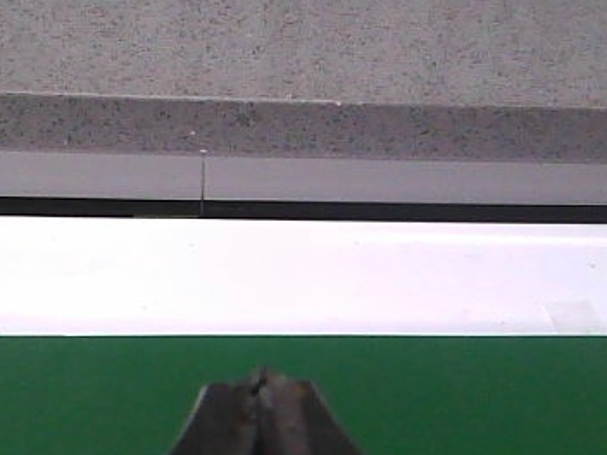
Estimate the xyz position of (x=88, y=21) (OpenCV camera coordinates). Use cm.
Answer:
(-14.2, -13.6, 55.5)

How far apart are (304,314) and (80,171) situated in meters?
0.171

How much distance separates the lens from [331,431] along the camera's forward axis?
9.6 centimetres

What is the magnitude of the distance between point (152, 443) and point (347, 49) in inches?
12.14

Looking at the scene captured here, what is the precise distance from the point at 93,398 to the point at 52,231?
20.8 cm

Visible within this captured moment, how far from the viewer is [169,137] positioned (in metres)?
0.512

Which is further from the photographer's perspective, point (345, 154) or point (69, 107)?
point (345, 154)

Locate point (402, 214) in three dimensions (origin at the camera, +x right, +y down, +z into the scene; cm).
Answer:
(6.7, -0.9, 57.9)

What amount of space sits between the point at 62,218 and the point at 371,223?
20.6 centimetres

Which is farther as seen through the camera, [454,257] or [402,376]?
[454,257]

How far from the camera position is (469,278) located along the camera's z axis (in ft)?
1.767

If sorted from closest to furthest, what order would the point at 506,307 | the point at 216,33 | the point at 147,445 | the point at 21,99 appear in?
the point at 147,445 → the point at 21,99 → the point at 506,307 → the point at 216,33

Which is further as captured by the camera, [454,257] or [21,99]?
[454,257]

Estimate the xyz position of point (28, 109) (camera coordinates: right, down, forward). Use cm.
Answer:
(-16.1, -6.9, 49.1)

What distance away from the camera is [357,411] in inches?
14.39

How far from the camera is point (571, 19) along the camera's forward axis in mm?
615

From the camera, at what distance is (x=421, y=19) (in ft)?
1.958

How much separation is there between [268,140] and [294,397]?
0.422 metres

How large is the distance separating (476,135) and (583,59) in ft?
0.329

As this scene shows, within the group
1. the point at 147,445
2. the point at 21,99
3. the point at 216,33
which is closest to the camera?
the point at 147,445

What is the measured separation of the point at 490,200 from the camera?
579 millimetres

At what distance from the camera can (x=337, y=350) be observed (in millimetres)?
390

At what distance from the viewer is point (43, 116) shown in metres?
0.494
